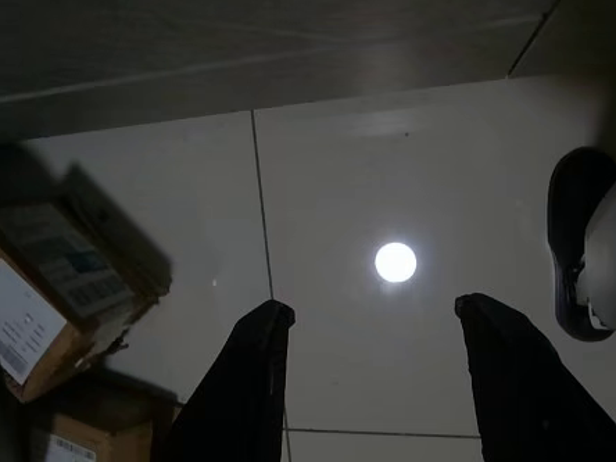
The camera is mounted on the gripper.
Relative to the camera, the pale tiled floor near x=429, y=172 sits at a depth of 61.3 centimetres.
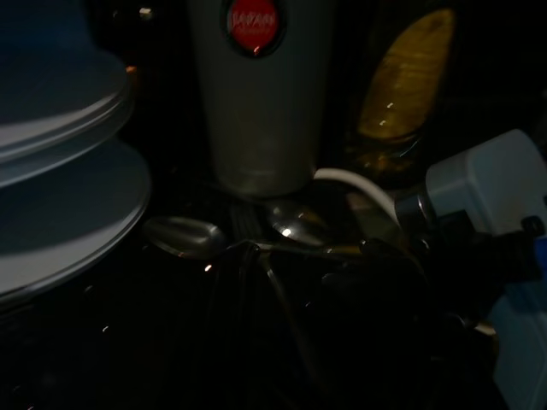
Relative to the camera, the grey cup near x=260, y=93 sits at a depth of 27.5 centimetres.
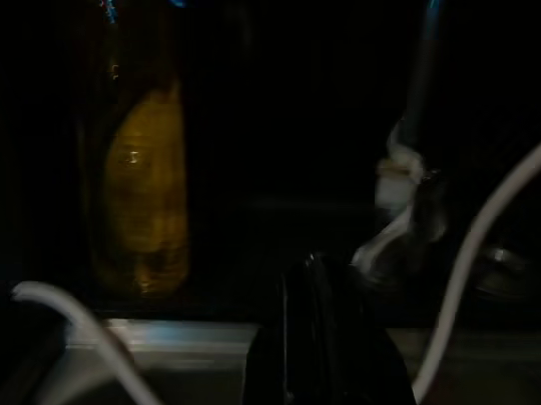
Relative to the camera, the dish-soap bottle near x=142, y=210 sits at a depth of 31.9 centimetres.
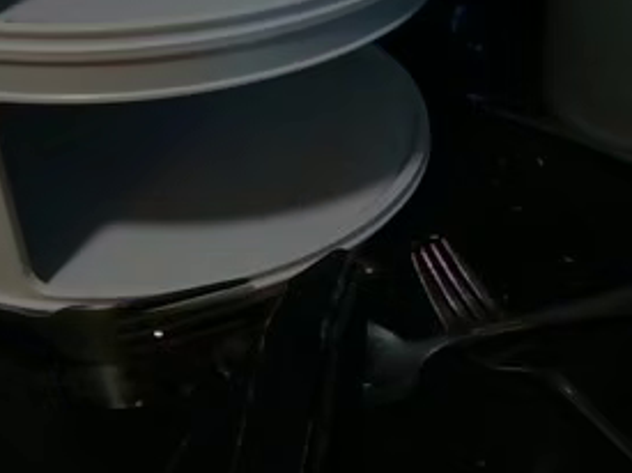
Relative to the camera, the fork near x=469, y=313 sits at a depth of 33.6 centimetres.
